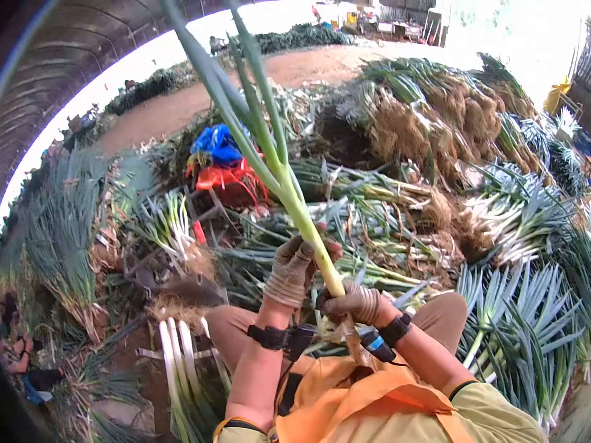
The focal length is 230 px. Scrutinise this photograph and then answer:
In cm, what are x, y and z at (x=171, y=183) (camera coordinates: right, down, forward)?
(-97.6, -29.7, 157.4)

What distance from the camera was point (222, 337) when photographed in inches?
20.33

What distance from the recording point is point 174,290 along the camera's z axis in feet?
2.61

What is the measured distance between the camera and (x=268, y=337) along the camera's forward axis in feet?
1.05

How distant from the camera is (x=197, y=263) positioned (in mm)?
818

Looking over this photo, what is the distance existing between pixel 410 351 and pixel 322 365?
0.744ft

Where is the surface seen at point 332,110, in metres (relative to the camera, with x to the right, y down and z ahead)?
(0.327, -1.063, 1.977)

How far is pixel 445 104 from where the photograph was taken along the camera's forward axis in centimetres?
127.1

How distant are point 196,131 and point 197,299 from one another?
4.318ft

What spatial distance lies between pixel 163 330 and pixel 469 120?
7.572ft

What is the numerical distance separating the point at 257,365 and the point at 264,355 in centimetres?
2.1

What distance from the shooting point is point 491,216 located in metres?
0.95

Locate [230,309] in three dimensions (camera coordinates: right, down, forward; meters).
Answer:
(-0.184, 0.240, 0.578)

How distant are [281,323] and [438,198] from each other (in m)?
1.03

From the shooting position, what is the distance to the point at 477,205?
1.03 meters

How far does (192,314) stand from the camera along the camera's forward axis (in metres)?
0.80

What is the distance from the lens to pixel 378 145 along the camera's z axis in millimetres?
1358
